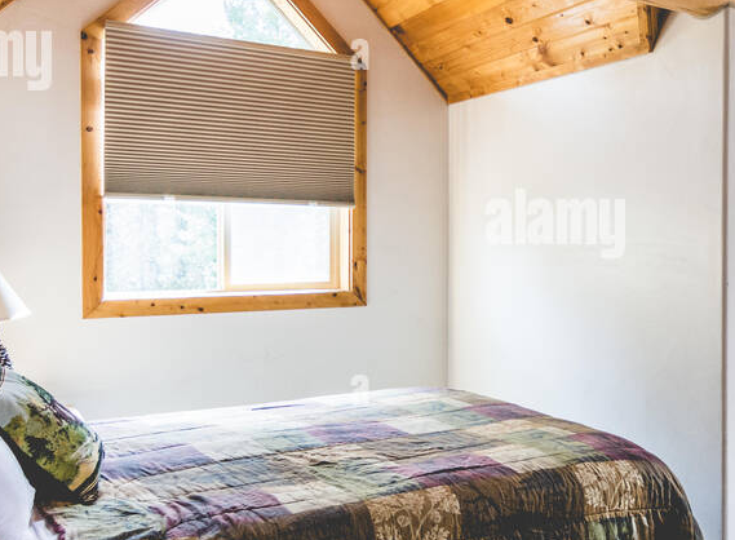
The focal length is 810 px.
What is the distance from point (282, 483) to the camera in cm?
236

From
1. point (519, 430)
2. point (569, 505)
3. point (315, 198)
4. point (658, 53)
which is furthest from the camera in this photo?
point (315, 198)

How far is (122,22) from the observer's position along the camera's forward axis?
448 cm

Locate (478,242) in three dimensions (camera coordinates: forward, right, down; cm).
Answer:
(487, 69, -17)

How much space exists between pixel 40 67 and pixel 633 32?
2833 mm

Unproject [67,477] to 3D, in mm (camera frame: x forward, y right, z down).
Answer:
(2257, -720, 523)

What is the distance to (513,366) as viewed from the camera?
453 cm

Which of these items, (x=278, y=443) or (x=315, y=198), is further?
(x=315, y=198)

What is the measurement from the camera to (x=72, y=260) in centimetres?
443

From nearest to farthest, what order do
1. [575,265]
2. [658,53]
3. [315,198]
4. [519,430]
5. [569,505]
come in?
[569,505] < [519,430] < [658,53] < [575,265] < [315,198]

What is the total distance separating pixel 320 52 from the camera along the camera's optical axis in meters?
4.83

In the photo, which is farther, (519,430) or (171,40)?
(171,40)

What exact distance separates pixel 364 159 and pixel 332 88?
17.3 inches

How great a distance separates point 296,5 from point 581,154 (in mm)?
1908

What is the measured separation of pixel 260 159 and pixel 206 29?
74 cm

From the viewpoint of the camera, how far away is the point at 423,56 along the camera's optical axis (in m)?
4.99

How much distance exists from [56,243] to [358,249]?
1.53 metres

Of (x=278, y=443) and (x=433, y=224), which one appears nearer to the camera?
(x=278, y=443)

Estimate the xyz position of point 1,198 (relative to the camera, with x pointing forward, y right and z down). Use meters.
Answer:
(4.31, -1.64, -0.33)

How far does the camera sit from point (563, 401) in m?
4.11

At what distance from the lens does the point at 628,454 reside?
8.29 feet

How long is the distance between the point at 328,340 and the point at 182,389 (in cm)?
82

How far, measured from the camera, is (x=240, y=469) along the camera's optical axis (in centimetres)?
252
